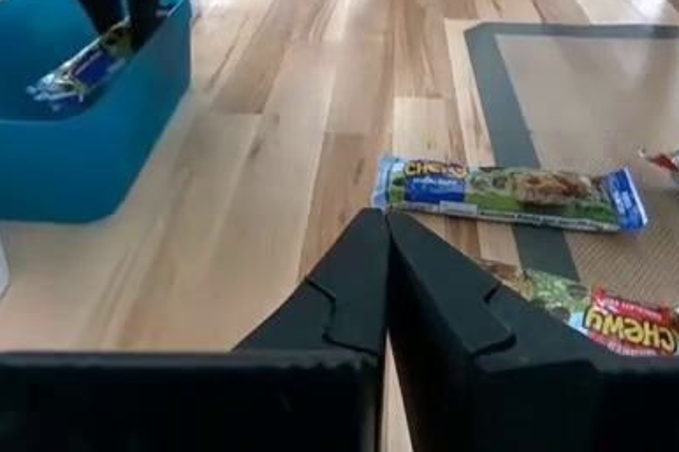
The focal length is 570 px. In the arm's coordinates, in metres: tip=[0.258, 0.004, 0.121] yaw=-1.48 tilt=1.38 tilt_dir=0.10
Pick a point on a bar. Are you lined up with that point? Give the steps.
Bar: pixel (76, 76)
Where the gripper would land if lowered vertically: below the picture
Error right in the picture ≈ -0.165 m
Error up in the picture ≈ 0.217 m
Picture right, in the arm's axes = (cos(yaw), sin(yaw)) = (cos(-1.48), sin(-1.48)) = (0.091, -0.996)
Picture up, in the arm's axes = (-sin(yaw), cos(yaw)) = (0.996, 0.091)
Move = error right * picture right + error up * picture up = -0.165 * (0.091, -0.996) + 0.217 * (0.996, 0.091) = (0.201, 0.184) m
Target = tip + move = (0.258, 0.004) + (0.201, 0.184) = (0.459, 0.188) m
Length of the move = sqrt(0.201^2 + 0.184^2) = 0.273 m
Lined up (within 0.02 m)? 0.273 >= 0.02, so no
